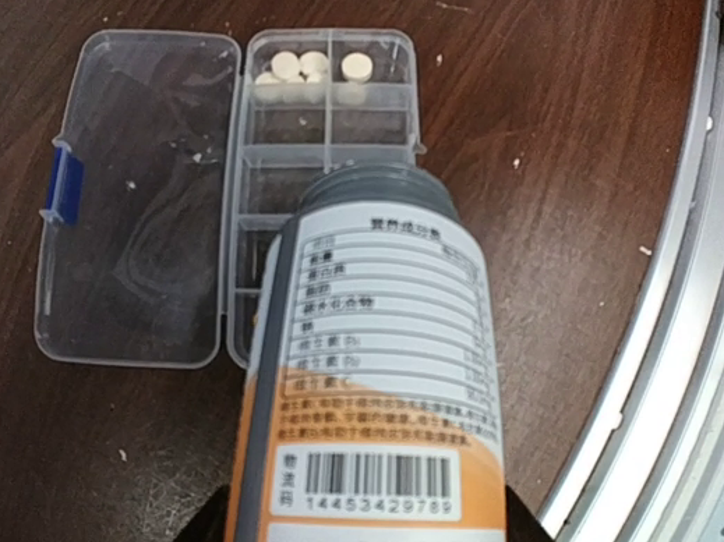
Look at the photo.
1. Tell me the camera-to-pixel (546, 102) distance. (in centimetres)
Along the camera's viewing axis, pixel (546, 102) is 18.4 cm out.
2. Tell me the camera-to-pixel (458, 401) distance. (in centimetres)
Along the camera's viewing axis, pixel (458, 401) is 7.0 cm out.
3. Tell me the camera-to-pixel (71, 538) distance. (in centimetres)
Along the camera's viewing axis, pixel (71, 538) is 15.2 cm out.
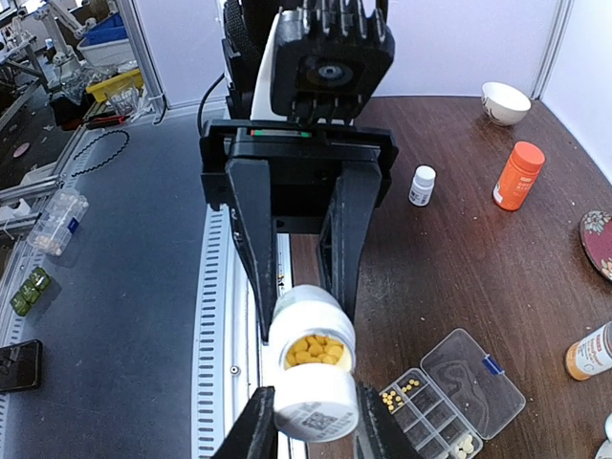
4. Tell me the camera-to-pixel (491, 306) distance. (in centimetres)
Along the camera's viewing axis, pixel (491, 306) is 37.4 cm out.
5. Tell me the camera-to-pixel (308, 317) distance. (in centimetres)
Along the camera's viewing axis, pixel (308, 317) is 10.1 cm out.
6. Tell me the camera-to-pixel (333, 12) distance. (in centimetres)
Along the camera's viewing axis, pixel (333, 12) is 7.5 cm out.
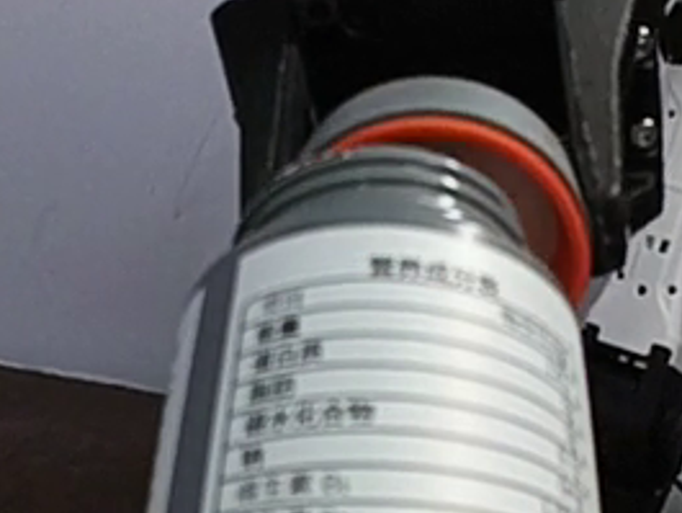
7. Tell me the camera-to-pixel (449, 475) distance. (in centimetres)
Along the camera's viewing axis, pixel (449, 475) is 7.2 cm out.
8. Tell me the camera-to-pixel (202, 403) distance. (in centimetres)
Along the camera's viewing axis, pixel (202, 403) is 8.4 cm out.
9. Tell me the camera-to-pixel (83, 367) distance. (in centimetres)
Along the camera's viewing axis, pixel (83, 367) is 84.9 cm out.
